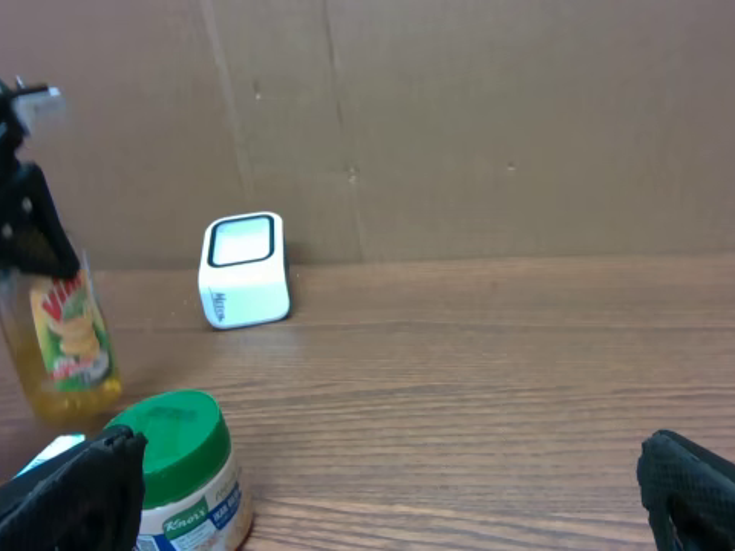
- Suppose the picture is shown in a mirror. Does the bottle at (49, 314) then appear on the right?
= yes
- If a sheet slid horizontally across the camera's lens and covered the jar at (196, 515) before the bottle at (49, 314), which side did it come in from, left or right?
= right
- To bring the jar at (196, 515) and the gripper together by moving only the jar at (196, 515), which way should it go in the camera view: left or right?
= right
